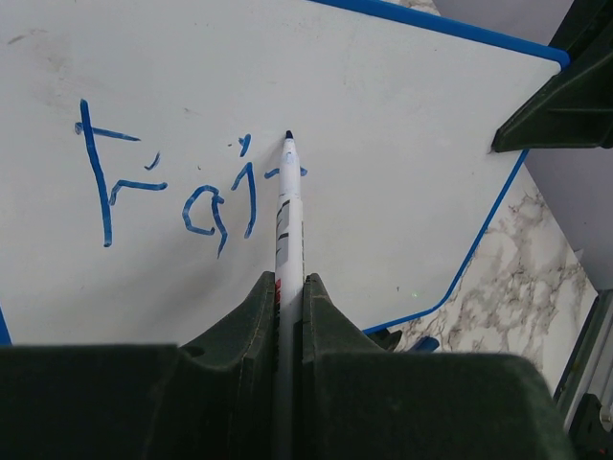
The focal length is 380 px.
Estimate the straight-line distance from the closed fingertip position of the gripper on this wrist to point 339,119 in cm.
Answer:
7.2

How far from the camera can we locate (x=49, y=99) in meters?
0.107

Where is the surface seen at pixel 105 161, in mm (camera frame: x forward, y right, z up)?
(124, -68, 24)

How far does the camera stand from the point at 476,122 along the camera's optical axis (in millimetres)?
209

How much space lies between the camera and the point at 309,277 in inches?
5.45

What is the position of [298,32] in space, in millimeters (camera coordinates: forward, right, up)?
(133, -4, 72)

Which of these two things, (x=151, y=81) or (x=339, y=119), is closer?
(x=151, y=81)

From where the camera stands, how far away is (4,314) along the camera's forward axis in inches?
5.40

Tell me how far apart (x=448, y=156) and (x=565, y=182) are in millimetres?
460

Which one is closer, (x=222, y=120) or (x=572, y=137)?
(x=222, y=120)

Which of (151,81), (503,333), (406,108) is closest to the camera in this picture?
(151,81)

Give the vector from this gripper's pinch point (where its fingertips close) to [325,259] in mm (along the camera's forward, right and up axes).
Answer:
(62, 15, 5)

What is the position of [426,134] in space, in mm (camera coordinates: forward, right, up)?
(194, 61, 52)

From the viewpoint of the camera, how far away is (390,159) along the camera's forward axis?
0.626 ft

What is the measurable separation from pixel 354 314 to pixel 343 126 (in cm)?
14.4

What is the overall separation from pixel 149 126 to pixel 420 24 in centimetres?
11.8

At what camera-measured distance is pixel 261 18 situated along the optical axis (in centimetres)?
12.4

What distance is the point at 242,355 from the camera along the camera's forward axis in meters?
0.072

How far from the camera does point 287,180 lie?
141 millimetres

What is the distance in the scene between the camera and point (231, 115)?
13.7 cm

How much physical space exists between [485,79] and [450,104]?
24 millimetres

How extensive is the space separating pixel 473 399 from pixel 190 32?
0.125 meters

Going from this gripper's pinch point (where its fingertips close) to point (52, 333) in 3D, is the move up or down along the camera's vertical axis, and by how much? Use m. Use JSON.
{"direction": "down", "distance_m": 0.021}

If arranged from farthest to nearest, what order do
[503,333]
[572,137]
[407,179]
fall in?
[503,333], [572,137], [407,179]

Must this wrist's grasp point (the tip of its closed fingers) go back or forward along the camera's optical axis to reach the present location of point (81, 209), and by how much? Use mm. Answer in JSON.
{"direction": "back", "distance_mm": 20}

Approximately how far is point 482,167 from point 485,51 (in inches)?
2.96

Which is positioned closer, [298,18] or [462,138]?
[298,18]
